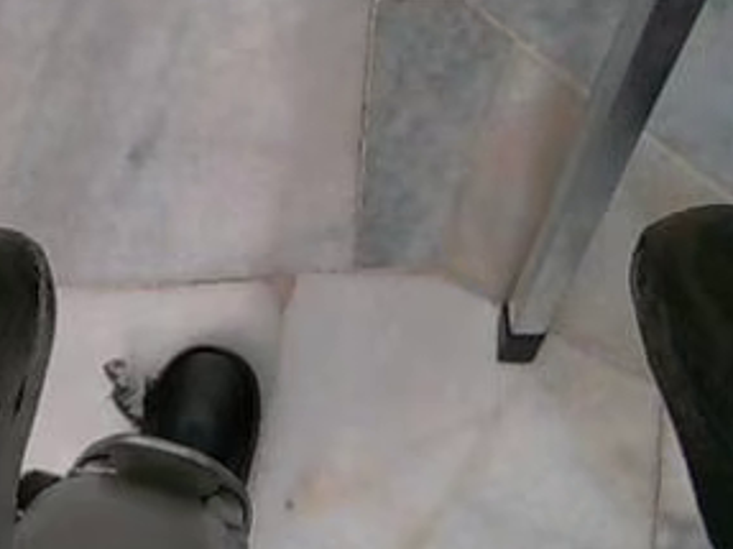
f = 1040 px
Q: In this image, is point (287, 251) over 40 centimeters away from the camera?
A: yes
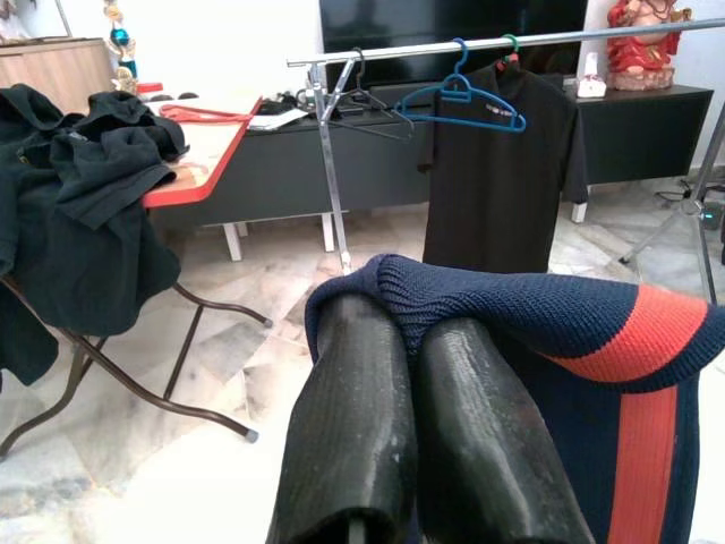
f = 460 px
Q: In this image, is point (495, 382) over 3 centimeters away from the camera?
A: yes
